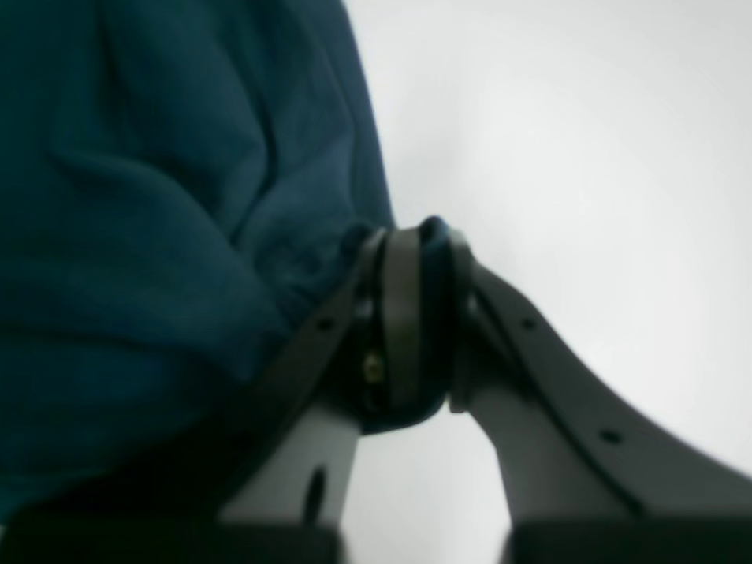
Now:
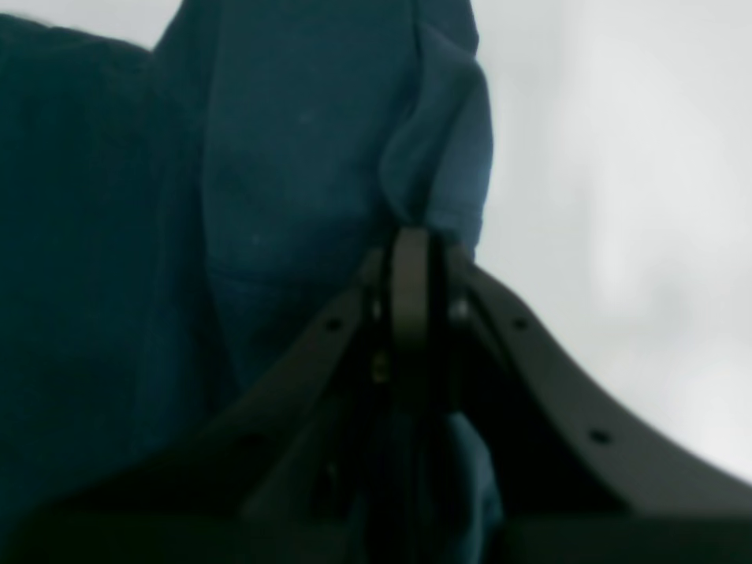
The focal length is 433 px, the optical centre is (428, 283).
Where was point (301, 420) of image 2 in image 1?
on the gripper
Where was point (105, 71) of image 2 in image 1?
out of view
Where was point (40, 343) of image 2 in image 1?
out of view
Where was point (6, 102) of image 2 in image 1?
out of view
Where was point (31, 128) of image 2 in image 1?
out of view
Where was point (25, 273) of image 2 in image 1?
out of view
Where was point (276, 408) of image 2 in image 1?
on the gripper
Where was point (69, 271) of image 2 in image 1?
out of view
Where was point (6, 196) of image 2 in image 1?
out of view
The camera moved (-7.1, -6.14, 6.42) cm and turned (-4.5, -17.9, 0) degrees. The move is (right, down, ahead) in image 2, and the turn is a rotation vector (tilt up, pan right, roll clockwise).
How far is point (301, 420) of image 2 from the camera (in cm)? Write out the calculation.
Same point in image 1: it moves with the camera, so can't triangulate
Depth by eye ~ 6.1 cm
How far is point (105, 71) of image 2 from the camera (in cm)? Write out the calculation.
Same point in image 1: out of view, so can't triangulate
Depth by eye ~ 16.7 cm
